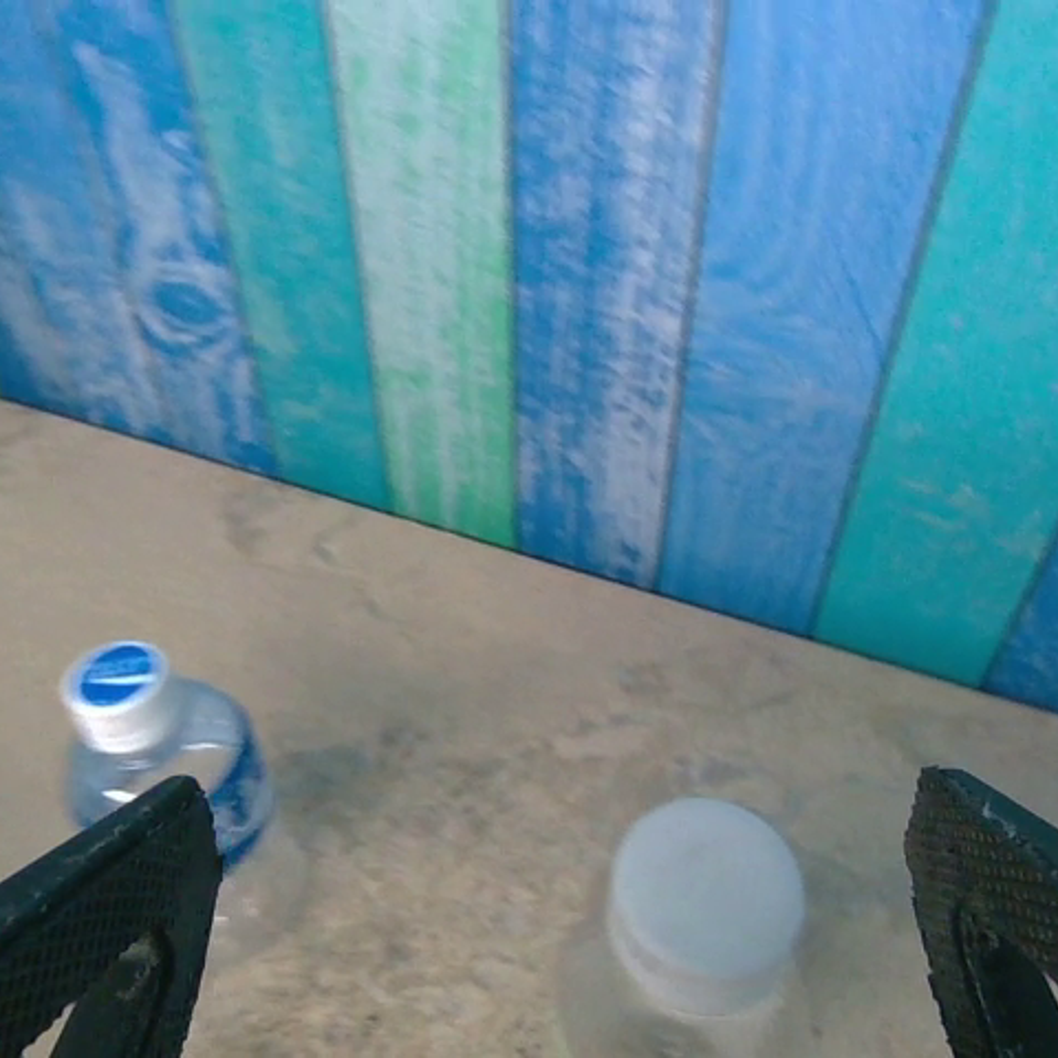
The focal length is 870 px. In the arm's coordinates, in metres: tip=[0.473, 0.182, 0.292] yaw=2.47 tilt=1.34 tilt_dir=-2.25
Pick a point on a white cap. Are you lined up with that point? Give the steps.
White cap: pixel (704, 891)
Where the gripper would land, going straight down: below the picture
Gap right in the picture ≈ 0.029 m
Gap up in the picture ≈ 0.034 m
Picture right, in the arm's axes = (cos(yaw), sin(yaw)) = (cos(2.47), sin(2.47)) = (-0.783, 0.622)
Picture up, in the arm's axes = (-sin(yaw), cos(yaw)) = (-0.622, -0.783)
Move = gap right * picture right + gap up * picture up = 0.029 * (-0.783, 0.622) + 0.034 * (-0.622, -0.783) = (-0.044, -0.009) m
Target = tip + move = (0.473, 0.182) + (-0.044, -0.009) = (0.429, 0.173) m
Length of the move = sqrt((-0.044)^2 + (-0.009)^2) = 0.045 m
Lined up (within 0.02 m)? 0.045 >= 0.02, so no
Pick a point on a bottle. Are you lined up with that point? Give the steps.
Bottle: pixel (153, 750)
Where the gripper would land, going straight down: below the picture
Gap right in the picture ≈ -0.131 m
Gap up in the picture ≈ 0.110 m
Picture right, in the arm's axes = (cos(yaw), sin(yaw)) = (cos(2.47), sin(2.47)) = (-0.783, 0.622)
Picture up, in the arm's axes = (-sin(yaw), cos(yaw)) = (-0.622, -0.783)
Move = gap right * picture right + gap up * picture up = -0.131 * (-0.783, 0.622) + 0.110 * (-0.622, -0.783) = (0.034, -0.168) m
Target = tip + move = (0.473, 0.182) + (0.034, -0.168) = (0.507, 0.014) m
Length of the move = sqrt(0.034^2 + (-0.168)^2) = 0.171 m
Lined up (within 0.02 m)? 0.171 >= 0.02, so no
